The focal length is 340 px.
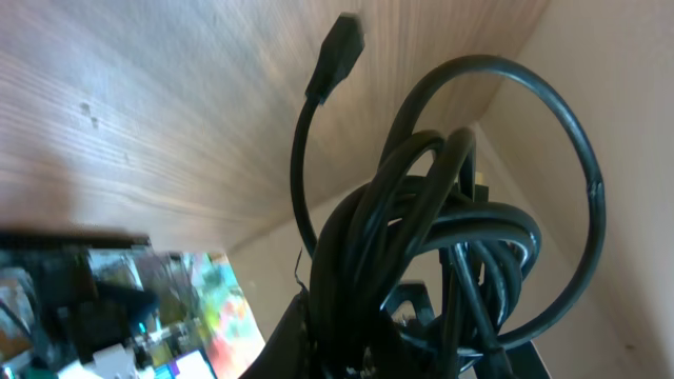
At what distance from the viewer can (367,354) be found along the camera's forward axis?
2.53 inches

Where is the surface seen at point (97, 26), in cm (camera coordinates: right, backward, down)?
(-16.0, -22.5, -10.9)

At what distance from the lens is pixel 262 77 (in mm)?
348

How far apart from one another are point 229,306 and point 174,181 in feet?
7.58

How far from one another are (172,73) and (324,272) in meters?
0.27

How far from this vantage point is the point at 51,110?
0.27 metres

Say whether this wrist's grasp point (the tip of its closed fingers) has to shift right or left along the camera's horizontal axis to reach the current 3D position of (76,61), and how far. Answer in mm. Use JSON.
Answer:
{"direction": "left", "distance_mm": 184}

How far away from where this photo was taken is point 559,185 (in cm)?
71.0

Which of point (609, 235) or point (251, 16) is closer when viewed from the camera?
point (251, 16)

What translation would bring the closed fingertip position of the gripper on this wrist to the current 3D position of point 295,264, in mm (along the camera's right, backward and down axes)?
(-116, -848, 171)

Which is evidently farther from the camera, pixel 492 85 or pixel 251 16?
pixel 492 85

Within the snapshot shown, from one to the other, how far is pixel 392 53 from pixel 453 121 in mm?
440

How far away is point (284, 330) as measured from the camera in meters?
0.07

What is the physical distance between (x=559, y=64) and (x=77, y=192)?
0.69m

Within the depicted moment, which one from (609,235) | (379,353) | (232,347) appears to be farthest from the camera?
(232,347)

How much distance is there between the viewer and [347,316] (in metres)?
0.08

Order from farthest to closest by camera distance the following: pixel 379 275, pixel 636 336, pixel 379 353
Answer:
1. pixel 636 336
2. pixel 379 275
3. pixel 379 353

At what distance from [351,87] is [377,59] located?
5.1cm

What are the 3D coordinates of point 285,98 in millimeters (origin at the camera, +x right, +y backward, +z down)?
(-61, -403, -109)

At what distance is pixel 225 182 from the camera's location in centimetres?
53.8

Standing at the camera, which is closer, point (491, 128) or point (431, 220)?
point (431, 220)

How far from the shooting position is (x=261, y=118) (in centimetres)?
41.7

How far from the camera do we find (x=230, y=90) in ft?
1.13

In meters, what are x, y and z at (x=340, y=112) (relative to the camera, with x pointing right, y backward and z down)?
(0.004, -0.499, -0.114)

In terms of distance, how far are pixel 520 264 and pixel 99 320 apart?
489mm

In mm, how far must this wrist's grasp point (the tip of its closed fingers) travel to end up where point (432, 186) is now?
44

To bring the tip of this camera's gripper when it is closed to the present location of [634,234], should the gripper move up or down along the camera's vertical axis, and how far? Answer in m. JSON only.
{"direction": "down", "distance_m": 0.040}
